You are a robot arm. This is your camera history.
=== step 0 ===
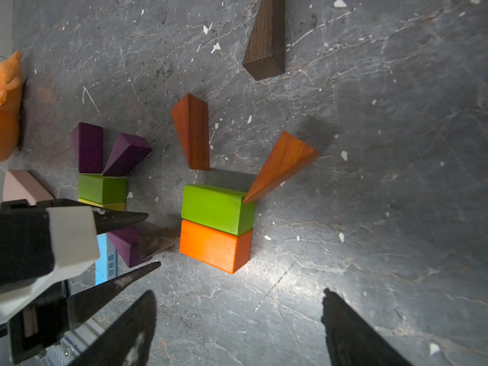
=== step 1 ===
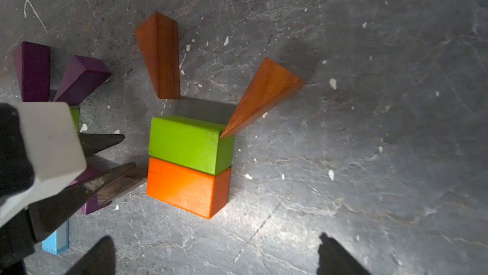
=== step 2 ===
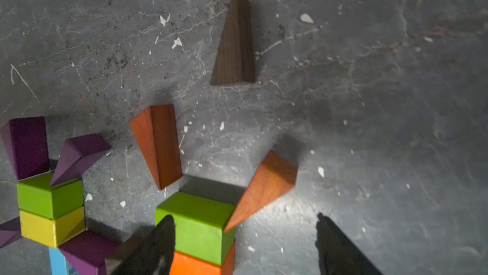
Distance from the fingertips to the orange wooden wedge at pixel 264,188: 4.0 centimeters.
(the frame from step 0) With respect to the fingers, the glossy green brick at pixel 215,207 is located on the left.
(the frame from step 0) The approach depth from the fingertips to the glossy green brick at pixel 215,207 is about 8.3 centimeters.
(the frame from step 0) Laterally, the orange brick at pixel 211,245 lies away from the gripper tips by 2.8 centimeters to the left.
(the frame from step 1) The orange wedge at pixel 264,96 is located 8.9 centimeters from the end effector's fingertips.
